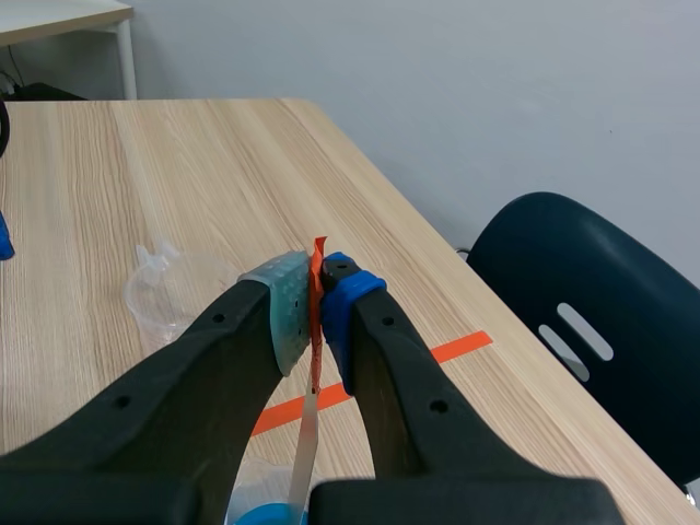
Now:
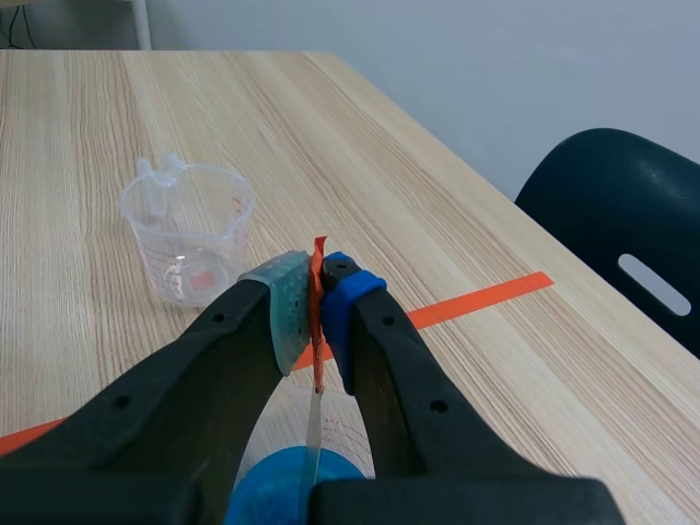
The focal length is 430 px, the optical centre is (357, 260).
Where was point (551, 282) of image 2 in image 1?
[490, 341]
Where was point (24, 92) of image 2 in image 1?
[22, 150]
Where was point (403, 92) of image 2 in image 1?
[376, 130]
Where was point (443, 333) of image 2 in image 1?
hidden
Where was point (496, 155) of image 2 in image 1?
[460, 192]
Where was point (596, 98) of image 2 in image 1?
[550, 148]
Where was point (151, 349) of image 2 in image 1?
hidden
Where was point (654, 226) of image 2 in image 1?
[586, 281]
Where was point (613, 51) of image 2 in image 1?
[563, 109]
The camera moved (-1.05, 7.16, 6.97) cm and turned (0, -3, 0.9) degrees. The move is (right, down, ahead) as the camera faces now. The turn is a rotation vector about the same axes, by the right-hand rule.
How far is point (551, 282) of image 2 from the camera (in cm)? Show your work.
Same point in image 1: (490, 341)
Lens distortion: small
With the camera's turn undone = (490, 341) rotated by (0, 3, -0.9) degrees = (516, 340)
Shift in y = 340 − 282 = 58 px
Pixels from centre = 340 − 260 = 80 px
Depth = (focal length × move down − pixels from centre × move ahead) / shift = (430 × 7.16 − 80 × 6.97) / 58 = (3078.8 − 557.6) / 58 = 2521.2 / 58 = 43.5 cm
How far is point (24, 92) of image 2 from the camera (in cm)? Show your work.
Same point in image 1: (22, 150)
Lens distortion: small
With the camera's turn undone = (22, 150) rotated by (0, 3, -0.9) degrees = (55, 159)
Shift in y = 159 − 92 = 67 px
Pixels from centre = 159 − 260 = -101 px
Depth = (focal length × move down − pixels from centre × move ahead) / shift = (430 × 7.16 − (-101) × 6.97) / 67 = (3078.8 − (-703.97)) / 67 = 3782.77 / 67 = 56.5 cm
